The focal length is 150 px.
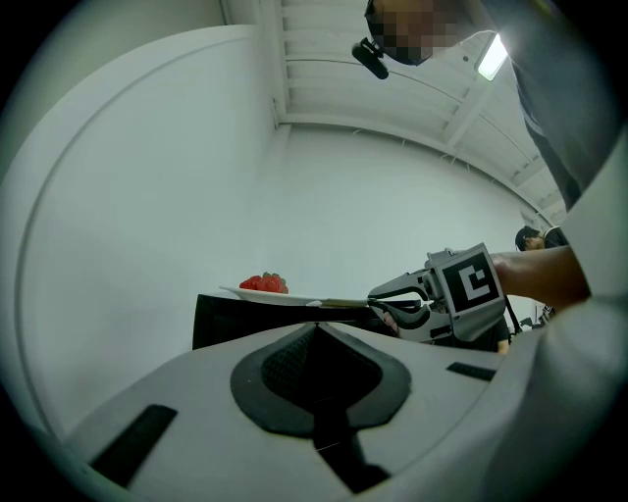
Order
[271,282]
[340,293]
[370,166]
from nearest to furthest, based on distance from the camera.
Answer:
[271,282]
[340,293]
[370,166]

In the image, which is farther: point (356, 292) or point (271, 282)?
point (356, 292)

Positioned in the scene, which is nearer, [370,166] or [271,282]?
[271,282]

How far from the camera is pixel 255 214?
985mm

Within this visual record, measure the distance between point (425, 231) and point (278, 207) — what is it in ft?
3.905

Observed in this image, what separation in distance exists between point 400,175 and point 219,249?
5.142 ft

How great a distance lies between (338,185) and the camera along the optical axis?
1.126m

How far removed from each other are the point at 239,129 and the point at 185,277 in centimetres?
88.2

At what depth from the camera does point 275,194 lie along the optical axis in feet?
3.500

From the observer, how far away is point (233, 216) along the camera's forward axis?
2.612 feet

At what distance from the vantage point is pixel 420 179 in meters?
1.209

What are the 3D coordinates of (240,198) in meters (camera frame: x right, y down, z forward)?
(-0.479, -0.328, 0.859)

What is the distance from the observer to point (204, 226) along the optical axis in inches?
22.91

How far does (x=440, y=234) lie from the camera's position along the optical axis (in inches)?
41.87

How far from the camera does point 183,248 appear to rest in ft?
1.549

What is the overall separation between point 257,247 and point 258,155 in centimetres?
74.1

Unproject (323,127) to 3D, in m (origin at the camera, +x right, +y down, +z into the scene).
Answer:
(0.076, -1.319, 1.335)

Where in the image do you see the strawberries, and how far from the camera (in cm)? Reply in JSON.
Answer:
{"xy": [264, 282], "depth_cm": 17.5}
